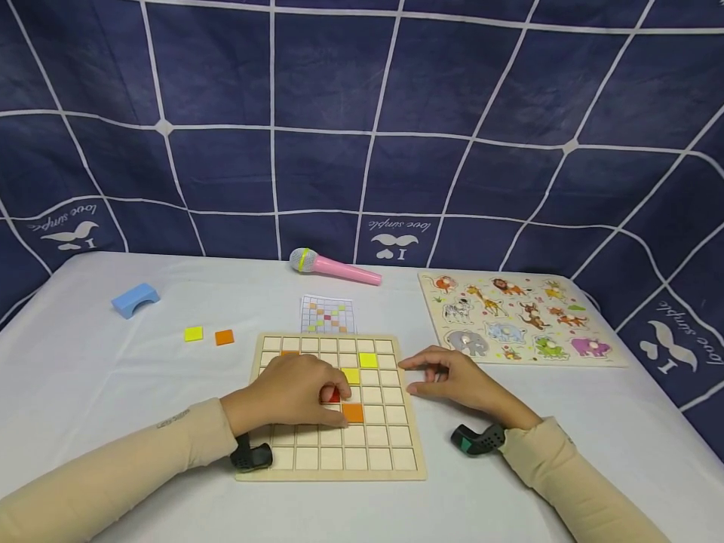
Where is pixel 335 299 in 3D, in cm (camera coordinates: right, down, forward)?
(-4.9, 5.5, 61.8)

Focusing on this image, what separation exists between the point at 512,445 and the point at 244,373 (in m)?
0.352

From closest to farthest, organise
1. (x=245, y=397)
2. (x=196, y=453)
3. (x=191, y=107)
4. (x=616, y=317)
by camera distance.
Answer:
(x=196, y=453)
(x=245, y=397)
(x=191, y=107)
(x=616, y=317)

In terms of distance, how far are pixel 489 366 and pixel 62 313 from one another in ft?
2.237

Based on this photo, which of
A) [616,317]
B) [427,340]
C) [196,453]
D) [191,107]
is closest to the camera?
[196,453]

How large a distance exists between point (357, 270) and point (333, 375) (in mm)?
282

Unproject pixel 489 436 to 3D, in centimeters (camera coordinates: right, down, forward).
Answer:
(15.1, 21.9, 43.2)

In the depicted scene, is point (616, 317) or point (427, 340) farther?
point (616, 317)

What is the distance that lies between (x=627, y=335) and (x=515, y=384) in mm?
253

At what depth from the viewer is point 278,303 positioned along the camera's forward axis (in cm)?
58.8

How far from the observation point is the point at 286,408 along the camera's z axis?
372 millimetres

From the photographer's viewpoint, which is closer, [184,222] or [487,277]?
[184,222]

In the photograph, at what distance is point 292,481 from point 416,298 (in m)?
0.378

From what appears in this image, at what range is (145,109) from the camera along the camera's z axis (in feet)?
1.437

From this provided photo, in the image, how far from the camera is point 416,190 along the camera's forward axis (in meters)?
0.613

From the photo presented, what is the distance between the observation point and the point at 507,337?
604 millimetres

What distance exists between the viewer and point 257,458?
1.215 ft

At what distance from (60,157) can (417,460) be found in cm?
70.1

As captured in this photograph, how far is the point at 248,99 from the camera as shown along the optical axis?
48.1cm

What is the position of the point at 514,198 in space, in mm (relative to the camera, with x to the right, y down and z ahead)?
(256, -137, 617)

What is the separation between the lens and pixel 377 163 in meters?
0.570

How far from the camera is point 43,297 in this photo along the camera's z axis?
0.531m

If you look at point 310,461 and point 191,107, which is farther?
point 191,107
